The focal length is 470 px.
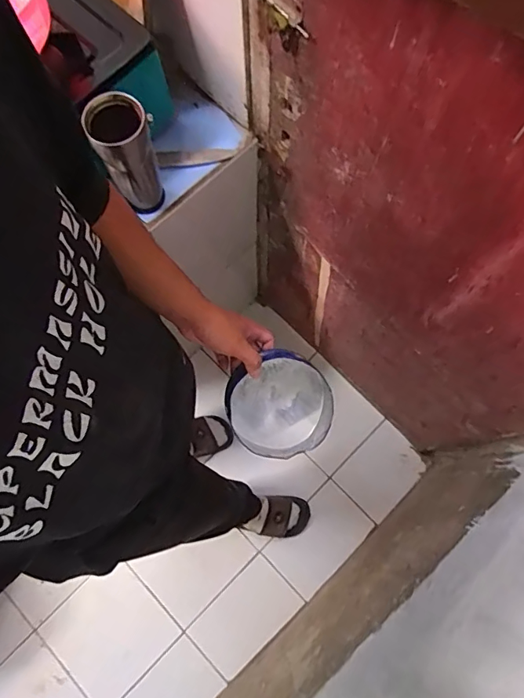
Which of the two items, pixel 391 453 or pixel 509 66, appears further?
pixel 391 453

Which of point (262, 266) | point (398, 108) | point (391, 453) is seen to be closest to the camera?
point (398, 108)

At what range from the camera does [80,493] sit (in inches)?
17.06

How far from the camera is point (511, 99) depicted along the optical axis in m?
0.407

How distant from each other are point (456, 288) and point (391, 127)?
9.74 inches

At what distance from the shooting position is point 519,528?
0.712m

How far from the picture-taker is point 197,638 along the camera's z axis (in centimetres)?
132.8

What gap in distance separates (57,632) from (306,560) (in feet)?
2.345

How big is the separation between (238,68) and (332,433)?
1006mm

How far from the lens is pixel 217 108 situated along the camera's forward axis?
81.7 centimetres

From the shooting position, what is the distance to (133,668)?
1245 mm

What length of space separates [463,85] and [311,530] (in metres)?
1.185

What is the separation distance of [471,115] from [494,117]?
0.026m

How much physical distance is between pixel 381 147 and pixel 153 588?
4.146ft

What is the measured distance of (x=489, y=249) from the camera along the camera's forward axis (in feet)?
1.875

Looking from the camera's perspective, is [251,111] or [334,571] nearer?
[251,111]

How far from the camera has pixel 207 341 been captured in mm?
604

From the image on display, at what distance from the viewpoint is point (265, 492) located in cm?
136.8

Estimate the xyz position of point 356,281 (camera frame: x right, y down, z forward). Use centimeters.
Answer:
(18.1, -12.9, 90.6)

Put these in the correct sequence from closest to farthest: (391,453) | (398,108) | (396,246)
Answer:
(398,108) < (396,246) < (391,453)

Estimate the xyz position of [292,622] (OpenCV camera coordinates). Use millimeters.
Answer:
(82, 727, 1256)

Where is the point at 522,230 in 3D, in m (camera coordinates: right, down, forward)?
(0.284, -0.129, 0.514)
